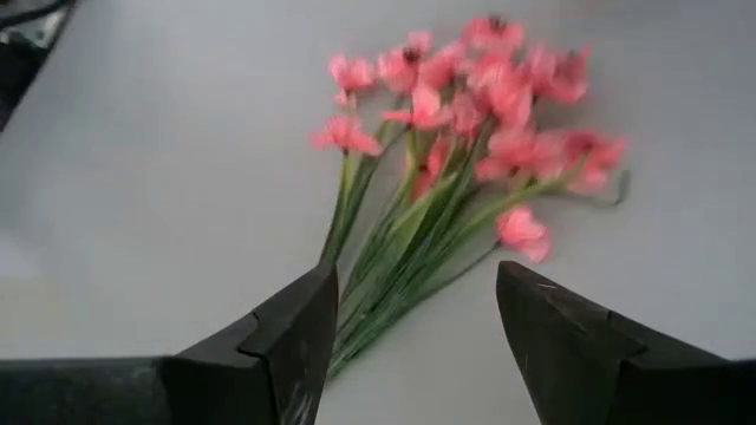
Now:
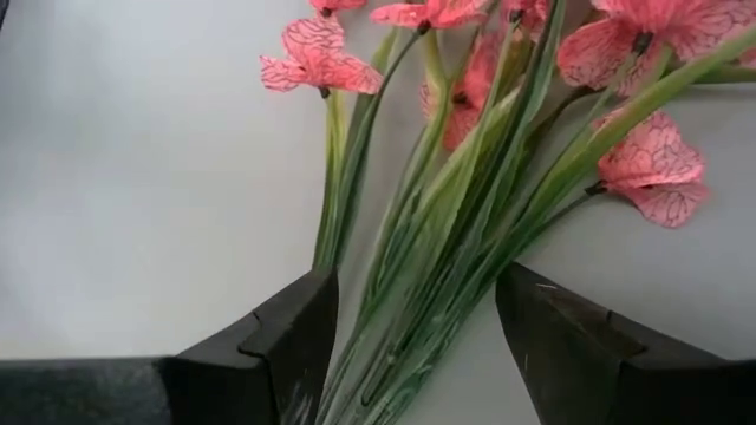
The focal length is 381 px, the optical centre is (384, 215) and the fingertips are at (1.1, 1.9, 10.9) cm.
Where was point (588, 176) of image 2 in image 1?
[486, 229]
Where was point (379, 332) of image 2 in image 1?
[358, 299]
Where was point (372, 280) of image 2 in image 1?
[358, 266]
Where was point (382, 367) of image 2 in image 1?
[356, 320]
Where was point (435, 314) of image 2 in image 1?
[394, 293]
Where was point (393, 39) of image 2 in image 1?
[388, 122]
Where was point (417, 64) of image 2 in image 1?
[402, 145]
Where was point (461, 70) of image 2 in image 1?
[426, 152]
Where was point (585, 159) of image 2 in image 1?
[484, 221]
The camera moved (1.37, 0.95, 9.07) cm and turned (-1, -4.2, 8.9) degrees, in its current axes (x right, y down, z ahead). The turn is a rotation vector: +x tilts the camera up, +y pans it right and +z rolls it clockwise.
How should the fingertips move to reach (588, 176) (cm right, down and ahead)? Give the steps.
Same point in image 1: (486, 229)
Lens distortion: small
Corrected for the turn = (486, 229) rotated by (1, 4.2, -8.9) degrees = (517, 204)
Parallax in x = 517 - 588 = -71 px
Pixels from centre = 517 - 384 = 133 px
Depth = (focal length · move right - pixels from centre · move ahead) / parallax = (381 · 1.37 - 133 · 9.07) / (-71) = (521.97 - 1206.31) / (-71) = -684.34 / (-71) = 9.6 cm
Right of the camera = (x - centre x) · depth / focal length = (588 - 384) · 9.6 / 381 = 5.1 cm
Down from the camera = (y - centre y) · depth / focal length = (176 - 215) · 9.6 / 381 = -1.0 cm
From the fingertips = (right, down, depth) - fingertips = (5.1, -1.0, 9.6) - (1.1, 1.9, 10.9) = (4.0, -2.9, -1.3) cm
If I closed now, would that point be between the fingertips? no
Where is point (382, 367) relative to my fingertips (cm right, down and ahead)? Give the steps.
Same point in image 1: (356, 320)
Lens distortion: small
Corrected for the turn = (356, 320) rotated by (1, 4.2, -8.9) degrees = (400, 314)
Parallax in y = 314 - 367 = -53 px
Pixels from centre = 314 - 215 = 99 px
Depth = (focal length · move down - pixels from centre · move ahead) / parallax = (381 · 0.95 - 99 · 9.07) / (-53) = (361.95 - 897.93) / (-53) = -535.98 / (-53) = 10.1 cm
Right of the camera = (x - centre x) · depth / focal length = (382 - 384) · 10.1 / 381 = -0.1 cm
Down from the camera = (y - centre y) · depth / focal length = (367 - 215) · 10.1 / 381 = 4.0 cm
From the fingertips = (right, down, depth) - fingertips = (-0.1, 4.0, 10.1) - (1.1, 1.9, 10.9) = (-1.2, 2.1, -0.8) cm
If I closed now, would that point be between the fingertips? maybe
